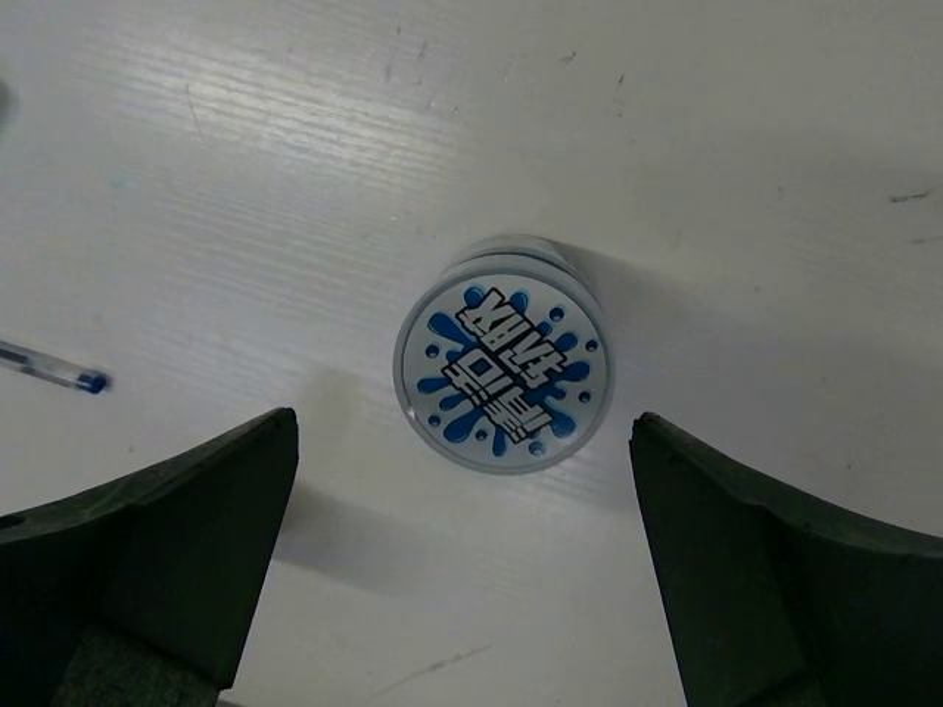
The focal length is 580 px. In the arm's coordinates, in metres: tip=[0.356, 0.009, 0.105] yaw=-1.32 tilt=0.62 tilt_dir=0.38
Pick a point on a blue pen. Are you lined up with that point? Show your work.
Blue pen: pixel (44, 367)
Where the gripper would land if lowered straight down: (471, 398)
Error right in the image: about -0.202 m
Error up in the image: about -0.018 m, ignoring height (the point only appears above the landing spot because of the viewpoint)
Image right, in the arm's axes = (cos(yaw), sin(yaw)) = (cos(-1.32), sin(-1.32)) = (0.248, -0.969)
Image up, in the arm's axes = (-sin(yaw), cos(yaw)) = (0.969, 0.248)
Move = error right * image right + error up * image up = -0.202 * (0.248, -0.969) + (-0.018) * (0.969, 0.248) = (-0.068, 0.191) m
Target = tip + move = (0.356, 0.009) + (-0.068, 0.191) = (0.288, 0.200) m
Distance to move = sqrt((-0.068)^2 + 0.191^2) = 0.203 m
Lined up (within 0.02 m)? 0.203 >= 0.02, so no
